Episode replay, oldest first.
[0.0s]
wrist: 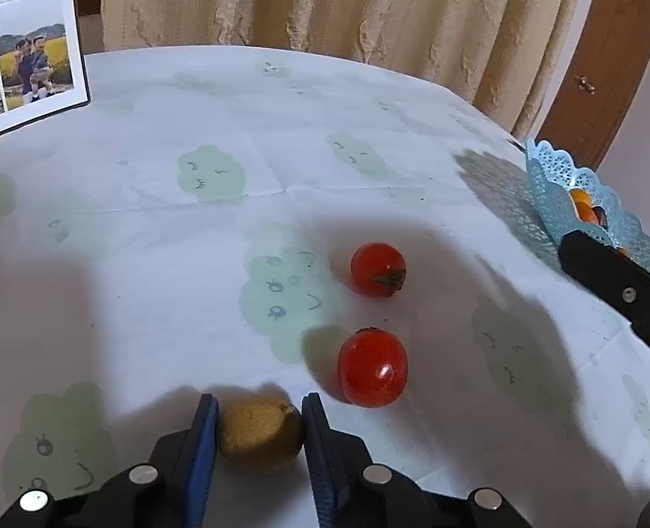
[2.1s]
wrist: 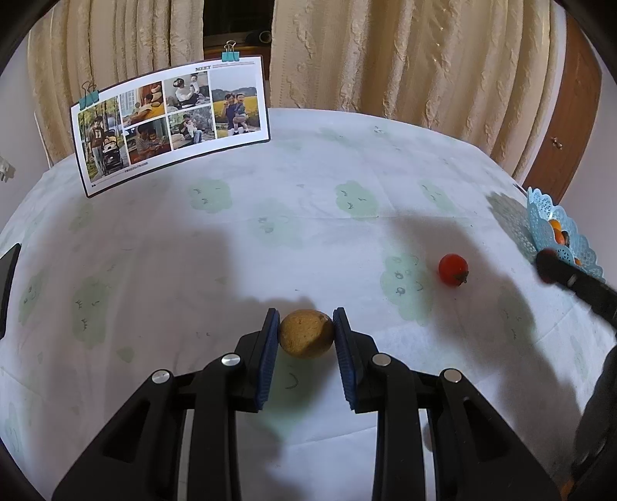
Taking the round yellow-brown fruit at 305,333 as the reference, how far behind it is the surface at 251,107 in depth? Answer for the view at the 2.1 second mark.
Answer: 18.8 centimetres
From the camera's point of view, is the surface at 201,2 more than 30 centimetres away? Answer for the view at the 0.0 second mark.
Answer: yes
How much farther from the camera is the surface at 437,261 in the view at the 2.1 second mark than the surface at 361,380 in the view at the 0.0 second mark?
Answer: 6.7 centimetres
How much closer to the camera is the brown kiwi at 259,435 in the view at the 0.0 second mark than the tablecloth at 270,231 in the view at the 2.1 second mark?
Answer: 9.9 centimetres
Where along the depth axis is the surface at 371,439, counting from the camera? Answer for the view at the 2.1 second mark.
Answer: 9.9 centimetres
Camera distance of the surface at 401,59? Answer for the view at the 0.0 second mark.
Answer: 80.7 centimetres
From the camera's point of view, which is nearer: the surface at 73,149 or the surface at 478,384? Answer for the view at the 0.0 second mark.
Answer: the surface at 478,384
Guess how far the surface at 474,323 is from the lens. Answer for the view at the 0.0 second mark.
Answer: 18.8 centimetres
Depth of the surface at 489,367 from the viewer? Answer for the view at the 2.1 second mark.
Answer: 12.5 centimetres
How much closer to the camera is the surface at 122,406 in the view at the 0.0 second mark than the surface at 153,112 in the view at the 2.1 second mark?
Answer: 11.6 centimetres
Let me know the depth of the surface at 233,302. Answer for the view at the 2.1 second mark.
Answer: 15.1 centimetres
